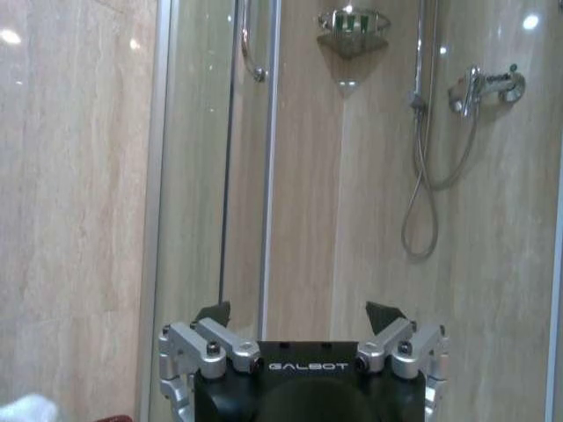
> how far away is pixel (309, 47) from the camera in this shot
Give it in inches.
It's roughly 48.4 inches from the lens.
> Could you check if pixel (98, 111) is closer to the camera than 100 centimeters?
Yes.
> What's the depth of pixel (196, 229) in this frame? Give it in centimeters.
It's 90.3 centimeters away.
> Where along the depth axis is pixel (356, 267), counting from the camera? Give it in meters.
Close to 1.287 meters.
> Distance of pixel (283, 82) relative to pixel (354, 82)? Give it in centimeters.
Approximately 41.5 centimeters.
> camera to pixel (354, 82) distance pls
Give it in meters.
Depth: 1.352 meters.
